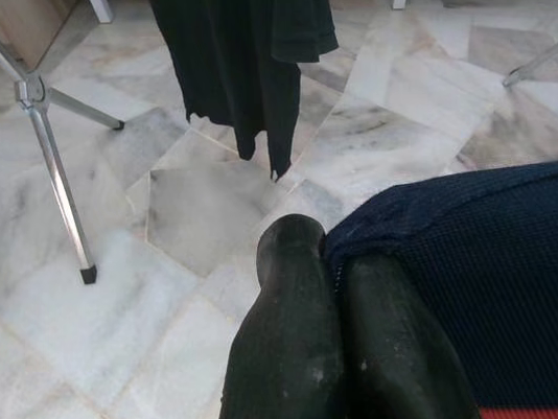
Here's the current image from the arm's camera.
What is the depth value of pixel x=527, y=296? Use centimeters.
=> 8.0 cm.
Range to pixel x=168, y=291? Use centimeters.
=> 79.1 cm.
Is pixel x=425, y=69 further back in the scene than pixel x=29, y=271?
=> Yes.
From the camera's point of view, which is nearer: pixel x=356, y=275 or pixel x=139, y=172?
=> Pixel x=356, y=275.
How far away from the viewer does pixel x=548, y=94 sit? Use centimeters.
=> 104.4 cm.
How far do you reckon pixel x=425, y=69 is from pixel x=139, y=172? Use centimeters.
=> 79.1 cm.
